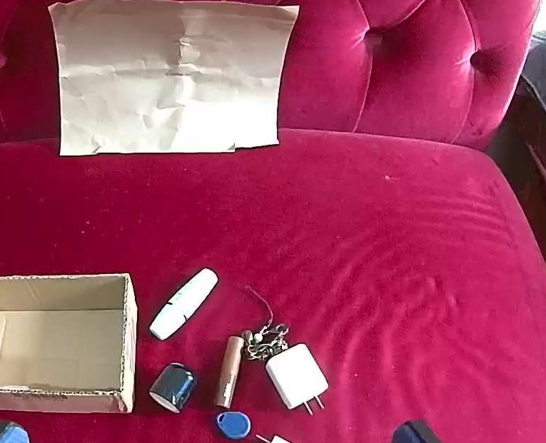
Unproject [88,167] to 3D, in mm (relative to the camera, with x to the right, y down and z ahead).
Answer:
(-248, -81, 563)

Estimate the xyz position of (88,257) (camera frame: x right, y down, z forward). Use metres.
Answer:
(-0.212, 0.038, 0.475)

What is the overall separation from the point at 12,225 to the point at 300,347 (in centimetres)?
38.5

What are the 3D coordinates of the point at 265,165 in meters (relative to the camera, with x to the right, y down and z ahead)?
(-0.010, -0.077, 0.599)

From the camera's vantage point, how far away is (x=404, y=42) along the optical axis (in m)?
0.604

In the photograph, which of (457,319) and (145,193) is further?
(145,193)

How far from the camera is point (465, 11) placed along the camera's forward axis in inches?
22.46

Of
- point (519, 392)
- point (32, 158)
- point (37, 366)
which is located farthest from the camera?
point (32, 158)

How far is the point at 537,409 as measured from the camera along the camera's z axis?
1.433 ft

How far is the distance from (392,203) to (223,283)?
0.260 m

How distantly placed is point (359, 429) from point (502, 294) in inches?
11.13

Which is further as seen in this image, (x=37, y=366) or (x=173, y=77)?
(x=173, y=77)

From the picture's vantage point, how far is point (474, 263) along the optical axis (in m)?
0.551

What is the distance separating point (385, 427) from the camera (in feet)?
1.329

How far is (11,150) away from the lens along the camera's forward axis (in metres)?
0.577

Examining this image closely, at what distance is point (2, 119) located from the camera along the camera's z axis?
574 mm

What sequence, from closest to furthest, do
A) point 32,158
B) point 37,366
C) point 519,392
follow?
point 37,366 < point 519,392 < point 32,158

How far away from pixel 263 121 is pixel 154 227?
0.755 feet

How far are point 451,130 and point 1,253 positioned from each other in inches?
27.82

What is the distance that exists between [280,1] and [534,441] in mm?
634

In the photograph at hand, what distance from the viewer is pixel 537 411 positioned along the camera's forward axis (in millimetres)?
435

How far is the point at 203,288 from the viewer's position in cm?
45.3

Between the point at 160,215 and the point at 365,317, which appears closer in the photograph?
the point at 365,317
